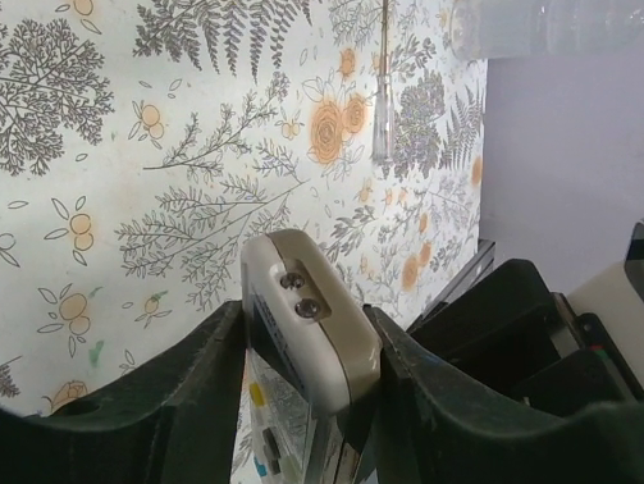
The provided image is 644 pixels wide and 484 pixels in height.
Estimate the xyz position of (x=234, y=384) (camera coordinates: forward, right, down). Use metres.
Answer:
(0.085, -0.015, 0.025)

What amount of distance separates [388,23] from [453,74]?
16.5 cm

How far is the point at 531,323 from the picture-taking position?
0.19 metres

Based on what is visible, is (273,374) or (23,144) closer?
(273,374)

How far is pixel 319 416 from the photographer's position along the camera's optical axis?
106mm

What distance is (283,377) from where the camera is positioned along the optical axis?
117 millimetres

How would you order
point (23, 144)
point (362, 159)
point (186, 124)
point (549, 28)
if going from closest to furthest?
point (23, 144) → point (186, 124) → point (362, 159) → point (549, 28)

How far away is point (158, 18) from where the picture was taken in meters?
0.23

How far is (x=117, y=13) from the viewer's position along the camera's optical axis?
8.43 inches

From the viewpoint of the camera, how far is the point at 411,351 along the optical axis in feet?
0.34

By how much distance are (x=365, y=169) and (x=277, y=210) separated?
118 mm

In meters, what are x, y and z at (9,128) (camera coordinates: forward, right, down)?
(0.184, -0.117, -0.042)

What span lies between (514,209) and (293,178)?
0.50 metres

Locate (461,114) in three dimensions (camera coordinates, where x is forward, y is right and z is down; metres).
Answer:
(0.590, 0.162, -0.148)

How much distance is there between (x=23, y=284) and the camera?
197 millimetres

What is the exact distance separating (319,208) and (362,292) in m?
0.11

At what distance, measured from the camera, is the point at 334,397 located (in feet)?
0.33

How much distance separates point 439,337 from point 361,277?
0.24 metres

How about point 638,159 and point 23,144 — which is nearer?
point 23,144

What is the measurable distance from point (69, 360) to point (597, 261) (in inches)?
27.18

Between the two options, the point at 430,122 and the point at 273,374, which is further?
the point at 430,122

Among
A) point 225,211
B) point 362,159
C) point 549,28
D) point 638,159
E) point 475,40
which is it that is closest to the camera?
point 225,211

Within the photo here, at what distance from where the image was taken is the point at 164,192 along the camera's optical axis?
0.25 meters
